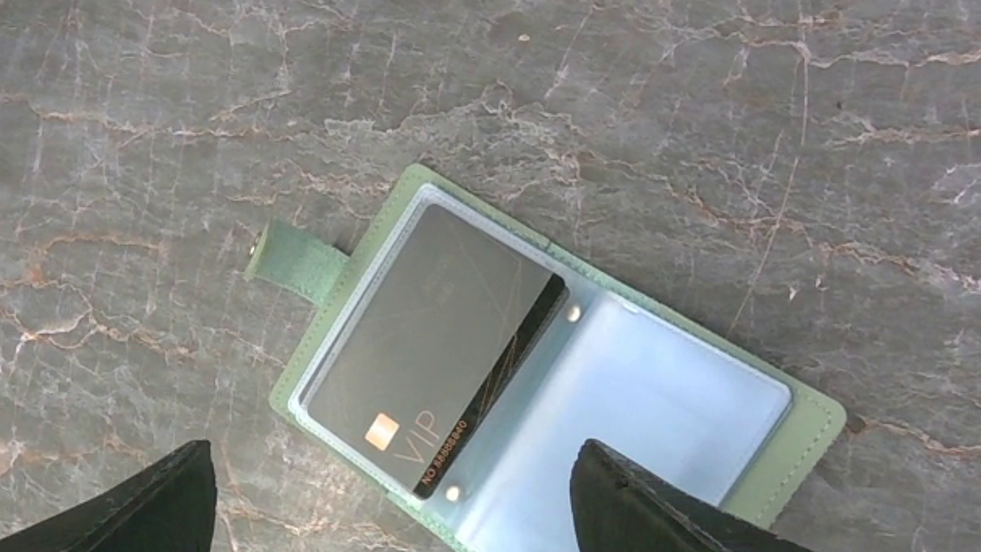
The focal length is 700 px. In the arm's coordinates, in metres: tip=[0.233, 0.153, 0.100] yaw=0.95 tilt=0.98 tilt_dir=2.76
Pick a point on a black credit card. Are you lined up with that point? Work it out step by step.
Black credit card: pixel (452, 316)
Going straight down, the gripper lands at: (481, 438)
Error right in the image ≈ -0.009 m
Error up in the image ≈ 0.040 m
Image right, in the arm's axes = (cos(yaw), sin(yaw)) = (cos(0.95), sin(0.95)) = (0.582, 0.813)
Image up, in the arm's axes = (-sin(yaw), cos(yaw)) = (-0.813, 0.582)
Move = error right × image right + error up × image up = -0.009 × (0.582, 0.813) + 0.040 × (-0.813, 0.582) = (-0.038, 0.016) m
New position = tip + move = (0.233, 0.153) + (-0.038, 0.016) = (0.195, 0.169) m
Length of the move = √((-0.038)² + 0.016²) = 0.041 m
Lined up (within 0.02 m)? 0.041 ≥ 0.02, so no
